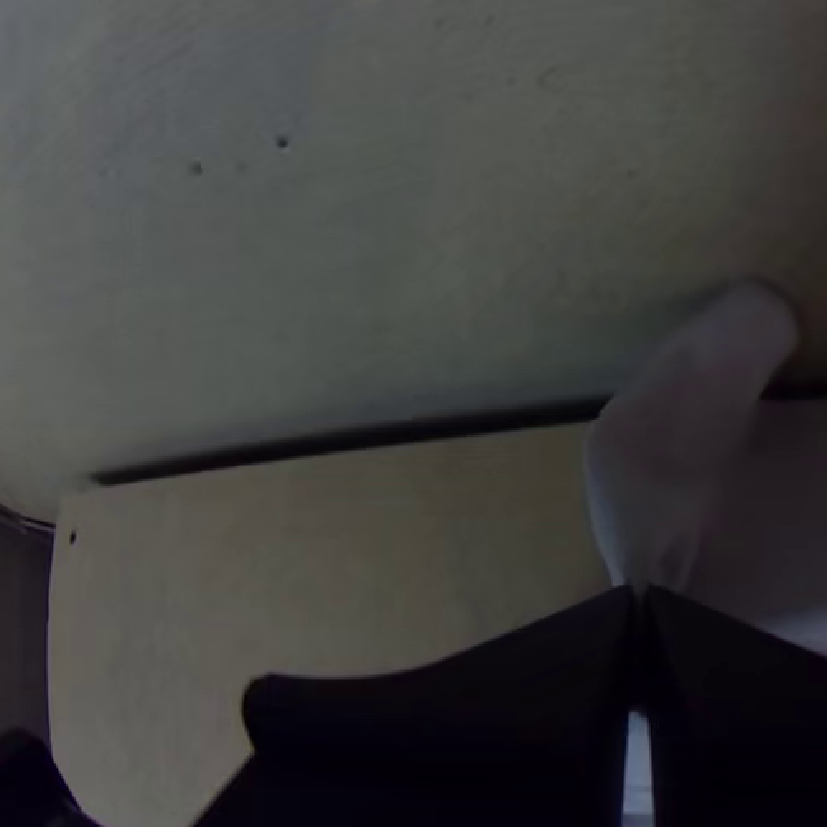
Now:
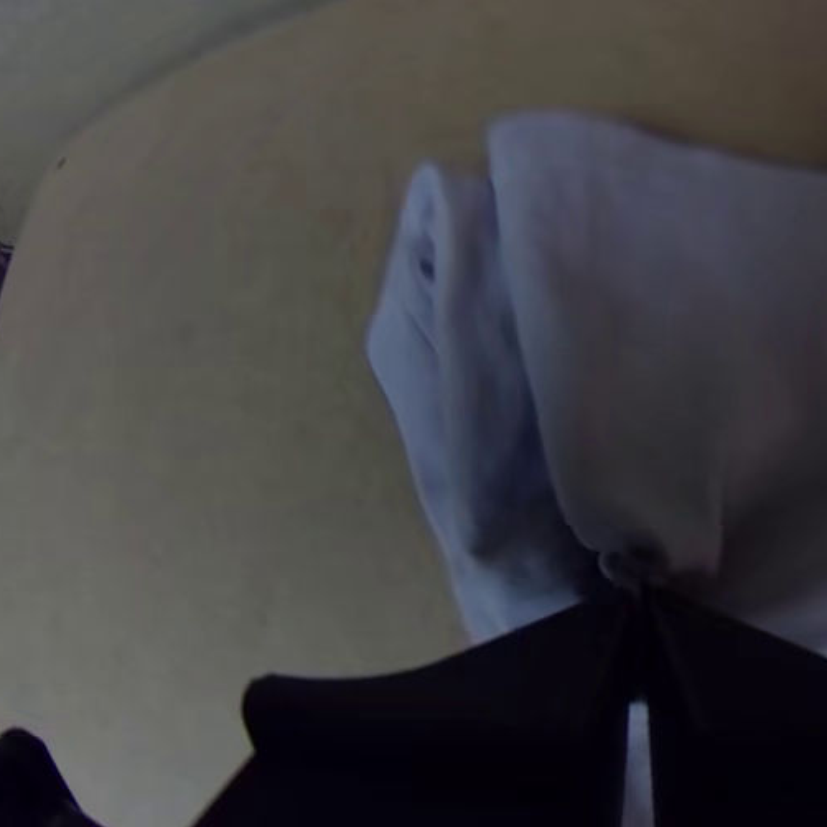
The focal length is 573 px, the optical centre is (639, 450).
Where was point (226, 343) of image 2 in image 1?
out of view
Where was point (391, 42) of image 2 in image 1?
[449, 570]
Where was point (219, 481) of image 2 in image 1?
out of view
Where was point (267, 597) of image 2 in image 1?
out of view
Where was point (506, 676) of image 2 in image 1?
on the gripper
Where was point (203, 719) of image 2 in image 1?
out of view
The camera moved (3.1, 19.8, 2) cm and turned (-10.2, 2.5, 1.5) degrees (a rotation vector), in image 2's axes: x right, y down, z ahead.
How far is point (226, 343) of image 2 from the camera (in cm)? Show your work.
Same point in image 1: out of view, so can't triangulate
Depth by eye ≈ 15.3 cm
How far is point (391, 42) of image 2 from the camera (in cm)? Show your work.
Same point in image 1: (449, 570)
Lens distortion: too large to triangulate
Depth by eye ≈ 19.2 cm
